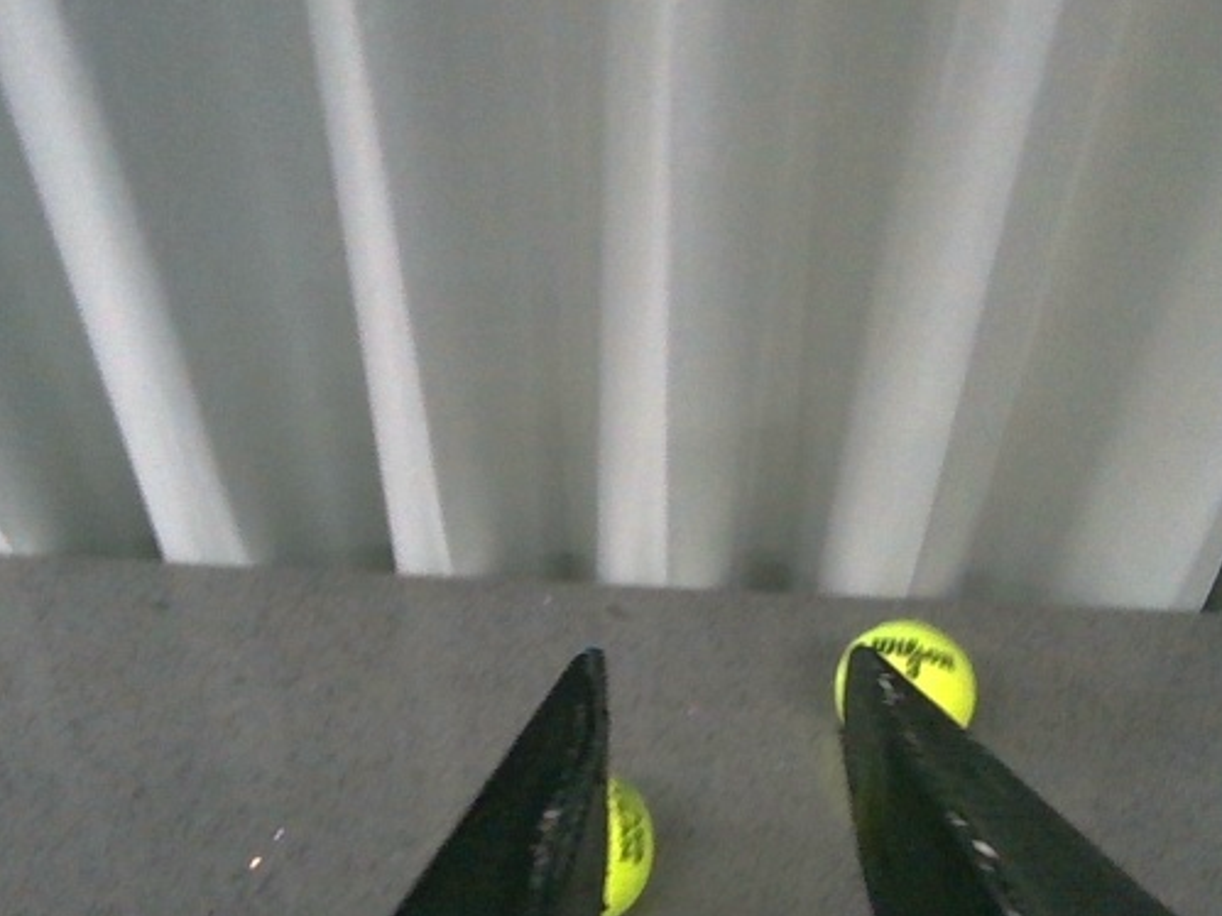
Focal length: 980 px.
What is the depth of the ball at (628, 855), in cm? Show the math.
Actual size ≈ 5.2 cm
Edges: (625, 913), (632, 786)
Size in pixels = √((632 - 625)² + (913 - 786)²) = 127 px
Depth = focal length × actual size / size in pixels = 980 × 5.2 / 127 = 40.1 cm
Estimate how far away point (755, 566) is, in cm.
64.3
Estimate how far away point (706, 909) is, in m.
0.43
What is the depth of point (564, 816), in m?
0.07
